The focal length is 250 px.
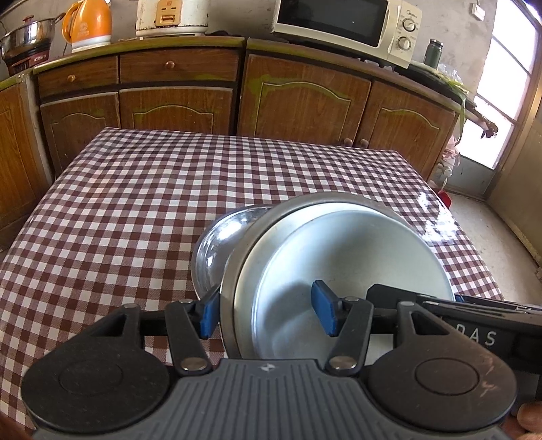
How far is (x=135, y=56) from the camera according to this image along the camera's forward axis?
53.3 centimetres

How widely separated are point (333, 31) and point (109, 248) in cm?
80.8

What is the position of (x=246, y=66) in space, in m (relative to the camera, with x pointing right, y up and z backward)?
(-0.066, 0.461, -0.598)

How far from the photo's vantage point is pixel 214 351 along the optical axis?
0.240 m

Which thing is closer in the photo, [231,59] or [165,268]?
[165,268]

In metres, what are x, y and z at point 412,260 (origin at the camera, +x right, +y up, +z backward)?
(0.103, -0.021, -0.161)

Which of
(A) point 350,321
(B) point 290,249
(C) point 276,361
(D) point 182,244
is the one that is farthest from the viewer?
(D) point 182,244

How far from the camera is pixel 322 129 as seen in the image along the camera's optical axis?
28.94 inches

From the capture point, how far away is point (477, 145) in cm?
144.9

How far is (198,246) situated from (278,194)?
20.4cm

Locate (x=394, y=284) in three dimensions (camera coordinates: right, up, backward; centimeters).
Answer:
(8.9, -3.9, -16.2)

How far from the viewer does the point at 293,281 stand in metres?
0.147

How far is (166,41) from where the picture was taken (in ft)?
1.700

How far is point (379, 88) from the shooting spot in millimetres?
635

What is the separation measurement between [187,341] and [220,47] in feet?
2.420

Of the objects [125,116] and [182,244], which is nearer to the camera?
[182,244]

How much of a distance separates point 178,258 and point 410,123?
82.2 centimetres

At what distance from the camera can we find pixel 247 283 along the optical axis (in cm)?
12.0

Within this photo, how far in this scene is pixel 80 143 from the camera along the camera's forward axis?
0.683m

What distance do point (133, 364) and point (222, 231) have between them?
27.8 cm

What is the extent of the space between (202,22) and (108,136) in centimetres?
51.5

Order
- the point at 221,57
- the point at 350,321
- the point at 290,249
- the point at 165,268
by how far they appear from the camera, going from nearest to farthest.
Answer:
the point at 350,321 → the point at 290,249 → the point at 165,268 → the point at 221,57

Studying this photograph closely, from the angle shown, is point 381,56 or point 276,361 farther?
point 381,56
